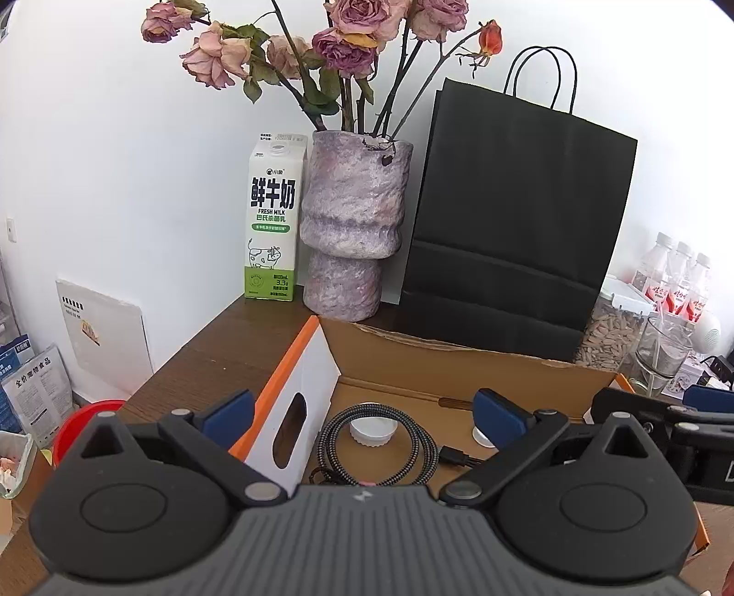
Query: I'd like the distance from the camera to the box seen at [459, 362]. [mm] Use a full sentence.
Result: Seen from the camera, the box seen at [459, 362] lies at a depth of 303 millimeters.
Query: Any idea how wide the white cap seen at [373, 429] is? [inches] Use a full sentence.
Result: For the white cap seen at [373, 429], the width is 1 inch.
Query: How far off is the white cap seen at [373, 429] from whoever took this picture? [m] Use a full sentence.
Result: Measured from the camera, the white cap seen at [373, 429] is 0.26 meters away.
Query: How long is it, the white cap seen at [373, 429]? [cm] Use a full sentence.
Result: At its longest, the white cap seen at [373, 429] measures roughly 4 centimeters.
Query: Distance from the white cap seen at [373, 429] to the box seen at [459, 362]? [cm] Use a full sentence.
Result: The white cap seen at [373, 429] lies at a distance from the box seen at [459, 362] of about 10 centimeters.
